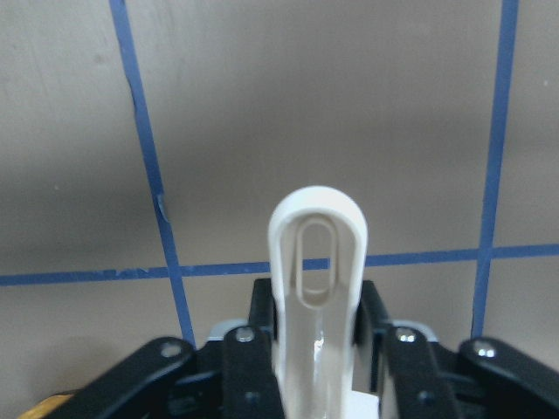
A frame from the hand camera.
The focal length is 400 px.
**Which is closer: the point at (523, 27), the point at (438, 352)?**
The point at (438, 352)

**what's the real distance the point at (279, 43) to the point at (438, 352)**
21.2 centimeters

**Camera distance of the point at (467, 237)?**
29.4 centimeters

**From the camera's point of view, is the point at (279, 43) or the point at (219, 334) farther away?**
The point at (279, 43)

